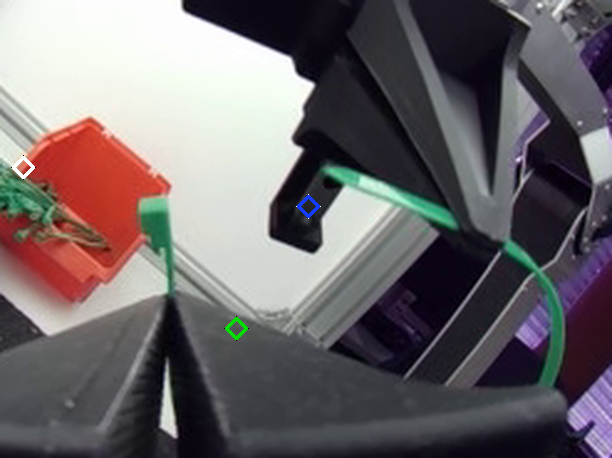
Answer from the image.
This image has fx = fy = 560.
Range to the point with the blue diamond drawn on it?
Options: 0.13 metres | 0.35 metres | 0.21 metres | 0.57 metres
0.21 metres
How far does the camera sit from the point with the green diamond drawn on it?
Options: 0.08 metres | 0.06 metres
0.08 metres
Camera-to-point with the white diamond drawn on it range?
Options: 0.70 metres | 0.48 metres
0.48 metres
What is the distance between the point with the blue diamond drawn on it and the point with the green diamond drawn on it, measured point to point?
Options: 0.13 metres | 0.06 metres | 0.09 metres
0.13 metres
